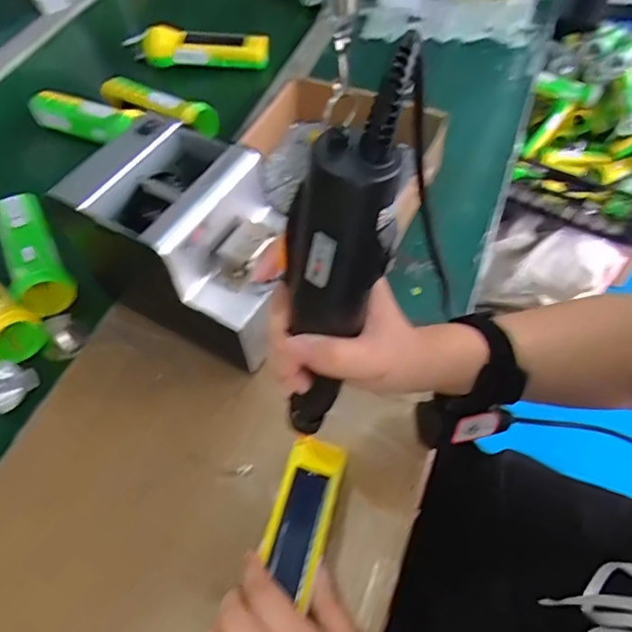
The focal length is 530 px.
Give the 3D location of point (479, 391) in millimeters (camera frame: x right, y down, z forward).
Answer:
(113, 52, 368)

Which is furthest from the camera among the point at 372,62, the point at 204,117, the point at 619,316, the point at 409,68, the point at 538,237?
the point at 538,237

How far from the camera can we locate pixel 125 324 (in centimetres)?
50.4

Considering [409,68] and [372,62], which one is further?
[372,62]

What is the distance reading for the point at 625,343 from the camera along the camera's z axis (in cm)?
36.3

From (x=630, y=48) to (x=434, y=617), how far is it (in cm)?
127.1

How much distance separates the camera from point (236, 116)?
35.55 inches

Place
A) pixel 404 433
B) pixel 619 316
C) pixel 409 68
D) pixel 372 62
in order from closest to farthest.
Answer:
pixel 409 68
pixel 619 316
pixel 404 433
pixel 372 62

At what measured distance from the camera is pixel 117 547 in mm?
474

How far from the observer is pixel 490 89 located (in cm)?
65.2

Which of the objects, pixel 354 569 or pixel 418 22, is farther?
pixel 418 22

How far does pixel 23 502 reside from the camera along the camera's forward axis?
1.544ft

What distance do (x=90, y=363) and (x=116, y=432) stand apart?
0.069 metres

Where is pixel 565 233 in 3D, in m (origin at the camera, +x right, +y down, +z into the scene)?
(0.548, -0.181, 1.169)

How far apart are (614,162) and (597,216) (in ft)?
0.568

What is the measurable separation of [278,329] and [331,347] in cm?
3.6

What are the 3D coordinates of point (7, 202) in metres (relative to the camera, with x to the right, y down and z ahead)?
(-0.339, -0.125, 0.585)

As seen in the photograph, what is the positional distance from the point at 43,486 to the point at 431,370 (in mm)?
371

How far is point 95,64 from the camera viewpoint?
3.168 feet

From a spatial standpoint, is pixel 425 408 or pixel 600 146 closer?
pixel 425 408

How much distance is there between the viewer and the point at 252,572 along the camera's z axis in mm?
350

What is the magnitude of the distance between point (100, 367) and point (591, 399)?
0.419m

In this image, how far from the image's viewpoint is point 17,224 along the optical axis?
575 mm
